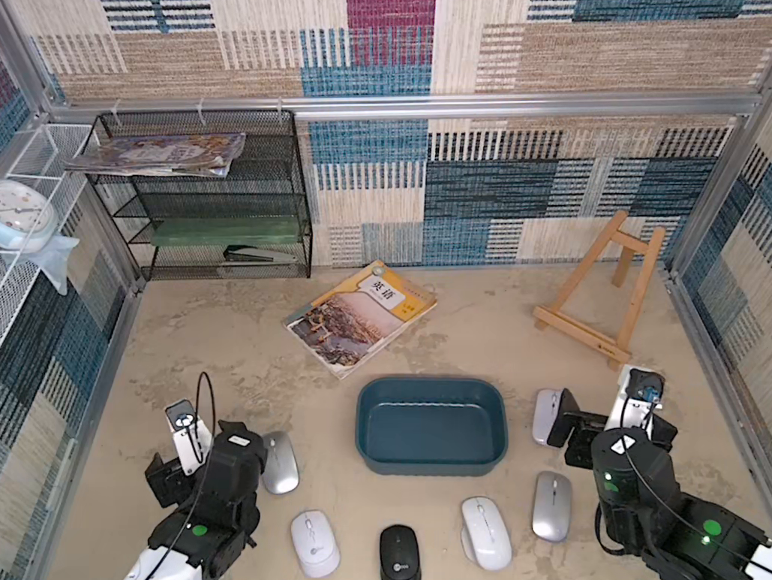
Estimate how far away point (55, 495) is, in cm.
96.4
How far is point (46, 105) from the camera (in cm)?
92.0
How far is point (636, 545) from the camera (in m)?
0.585
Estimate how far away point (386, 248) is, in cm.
122.7
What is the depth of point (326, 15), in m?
0.850
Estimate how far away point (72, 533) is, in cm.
90.6
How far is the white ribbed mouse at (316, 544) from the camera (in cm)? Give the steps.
Endpoints: (305, 510), (326, 577)
Real size ~ 10.0 cm
Apparent size = sqrt((326 - 305)**2 + (577 - 510)**2) = 70 px
Focal length ~ 570 px
Distance from the camera = focal length * real size / apparent size = 570 * 10.0 / 70 = 81.4 cm
